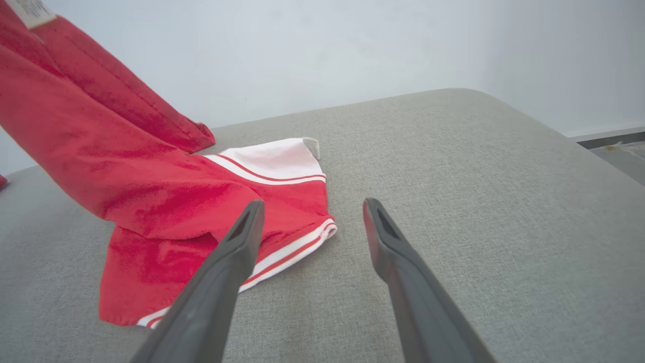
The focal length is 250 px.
Find the difference in distance from the camera, the spot at pixel (400, 75) versus the spot at pixel (265, 331).
A. 0.419 m B. 0.251 m C. 0.150 m D. 0.090 m
Answer: A
Nearer to camera: the spot at pixel (501, 149), or the spot at pixel (280, 302)?
A. the spot at pixel (501, 149) B. the spot at pixel (280, 302)
Answer: B
Estimate the camera's range to the spot at pixel (229, 172).
A. 0.567 m B. 0.290 m C. 0.149 m
Answer: B
Say which is more distant from the camera: the spot at pixel (394, 277) or the spot at pixel (124, 157).
A. the spot at pixel (394, 277) B. the spot at pixel (124, 157)
Answer: B
From the spot at pixel (394, 277), how far is the spot at pixel (229, 172)?
A. 0.259 m B. 0.173 m C. 0.077 m D. 0.115 m
Answer: A
Determine the distance from the spot at pixel (124, 157) to the spot at pixel (280, 302).
A. 0.099 m B. 0.219 m C. 0.327 m D. 0.147 m
Answer: B
